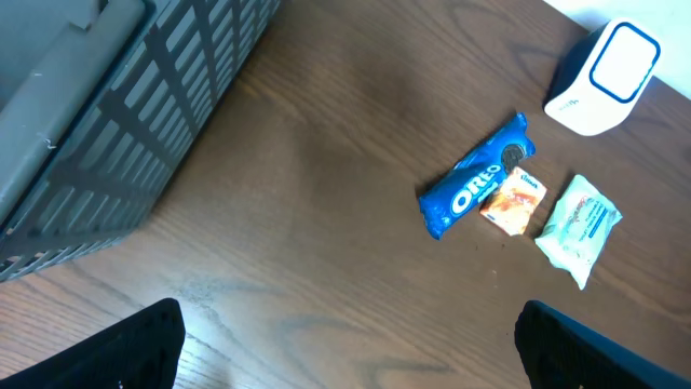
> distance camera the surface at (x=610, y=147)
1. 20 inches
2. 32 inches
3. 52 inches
1. 20 inches
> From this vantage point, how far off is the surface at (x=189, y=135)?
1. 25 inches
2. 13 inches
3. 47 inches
2. 13 inches
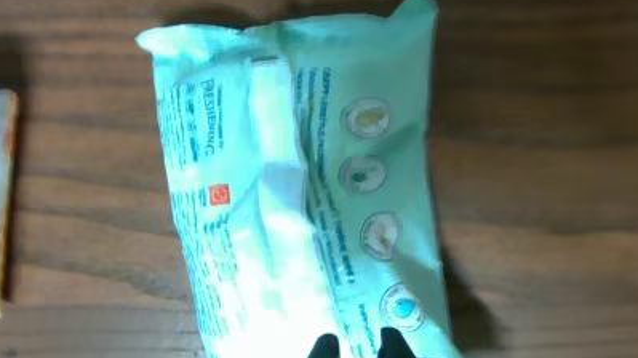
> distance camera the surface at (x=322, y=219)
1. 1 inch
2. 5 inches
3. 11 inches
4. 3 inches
2. 5 inches
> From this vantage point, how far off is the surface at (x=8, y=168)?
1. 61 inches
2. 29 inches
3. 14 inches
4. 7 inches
4. 7 inches
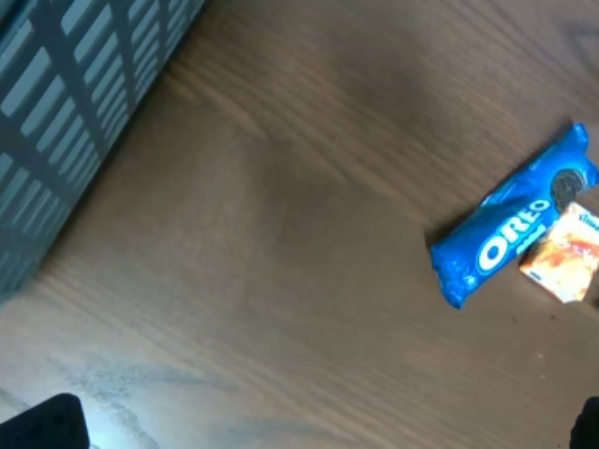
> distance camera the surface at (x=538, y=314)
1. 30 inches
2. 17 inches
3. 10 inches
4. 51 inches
2. 17 inches
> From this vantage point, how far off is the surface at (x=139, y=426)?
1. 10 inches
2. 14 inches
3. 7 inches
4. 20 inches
2. 14 inches
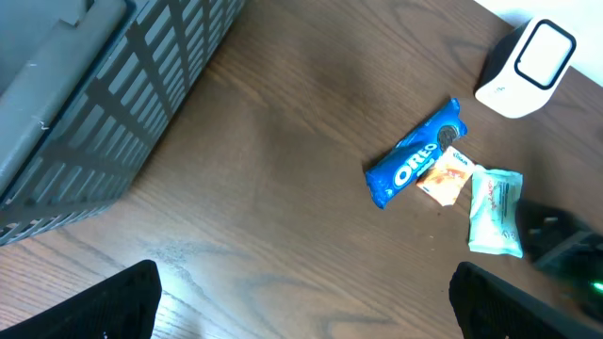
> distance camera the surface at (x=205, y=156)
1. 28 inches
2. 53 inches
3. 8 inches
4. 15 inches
4. 15 inches
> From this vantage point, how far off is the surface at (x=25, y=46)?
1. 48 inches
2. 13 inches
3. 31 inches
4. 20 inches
2. 13 inches
